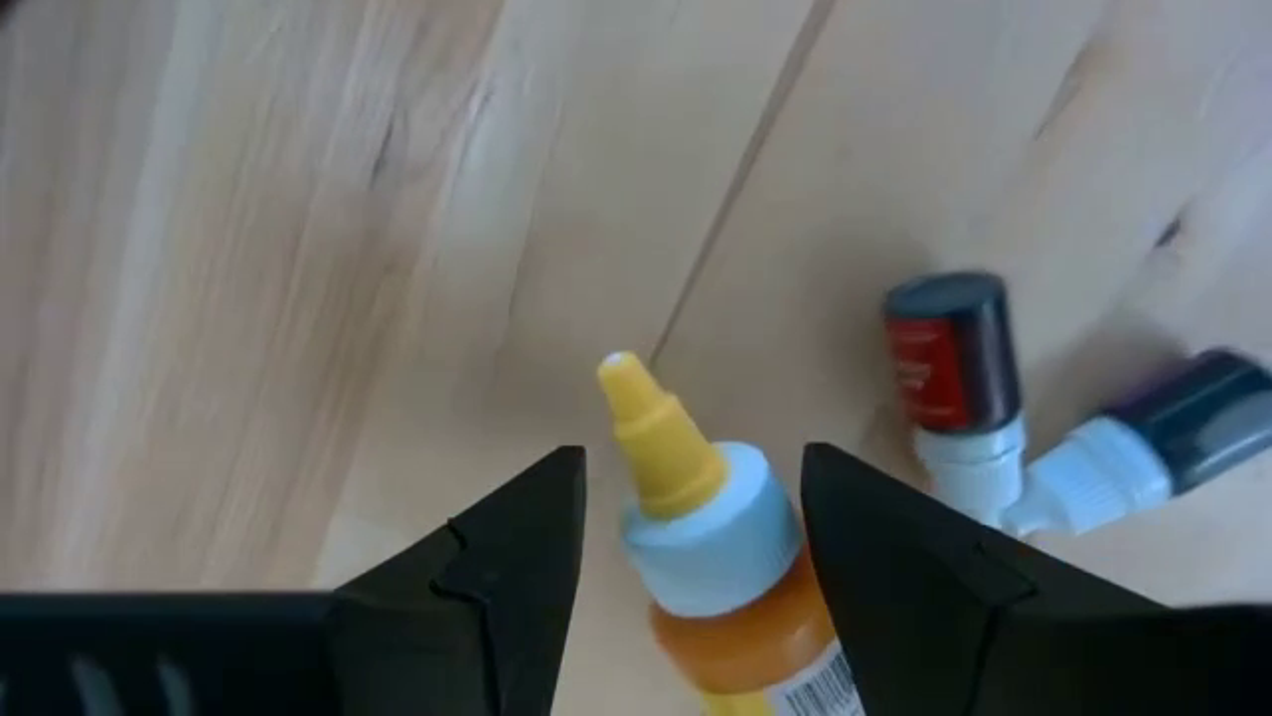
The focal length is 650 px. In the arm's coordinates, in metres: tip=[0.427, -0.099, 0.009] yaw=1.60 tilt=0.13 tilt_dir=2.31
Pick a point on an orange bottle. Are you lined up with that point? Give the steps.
Orange bottle: pixel (726, 567)
Spot straight below the gripper: (699, 476)
Gap right in the image: about 0.002 m
Gap up in the image: about -0.010 m
Image right, in the arm's axes = (cos(yaw), sin(yaw)) = (cos(1.60), sin(1.60)) = (-0.029, 1.000)
Image up, in the arm's axes = (-sin(yaw), cos(yaw)) = (-1.000, -0.029)
Move = gap right * image right + gap up * image up = 0.002 * (-0.029, 1.000) + (-0.010) * (-1.000, -0.029) = (0.010, 0.002) m
Target = tip + move = (0.427, -0.099) + (0.010, 0.002) = (0.437, -0.097) m
Distance to move = sqrt(0.010^2 + 0.002^2) = 0.010 m
Lined up (within 0.02 m)? 0.010 < 0.02, so yes
